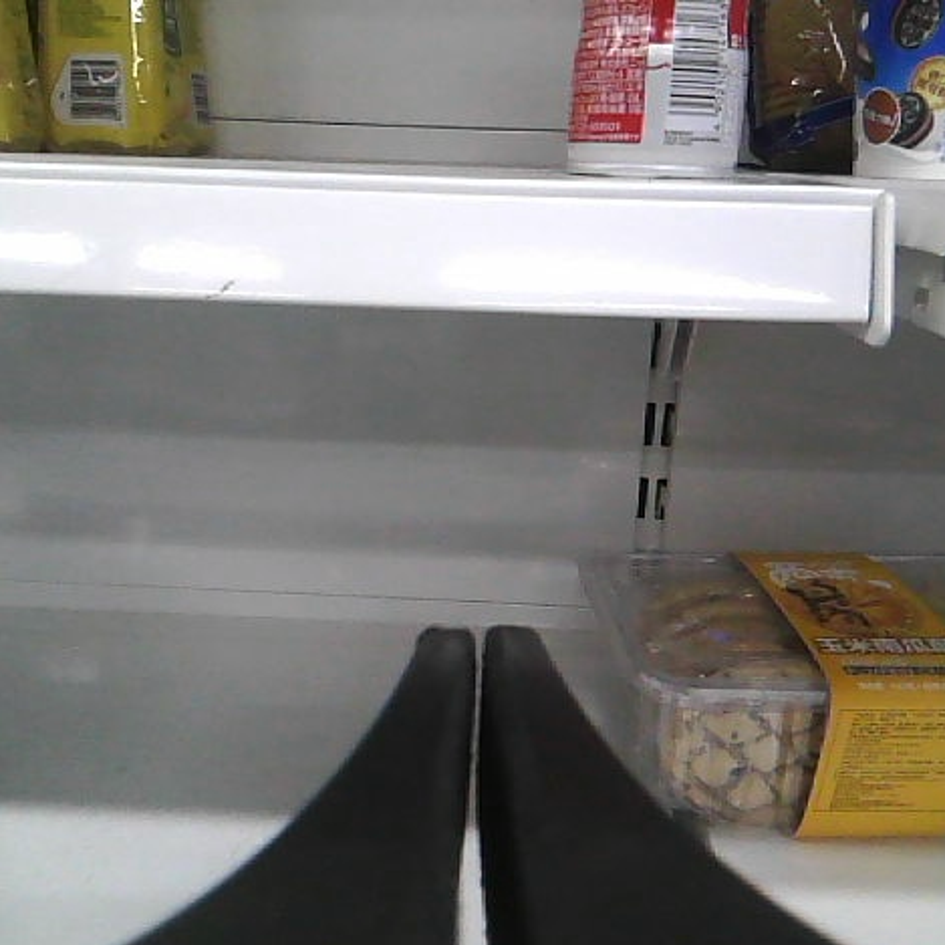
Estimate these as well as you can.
Q1. whats the distance gripper tips -> the biscuit box at x=817, y=688
Measure in centimetres. Reply in plain English.
A1. Distance is 32.8 cm.

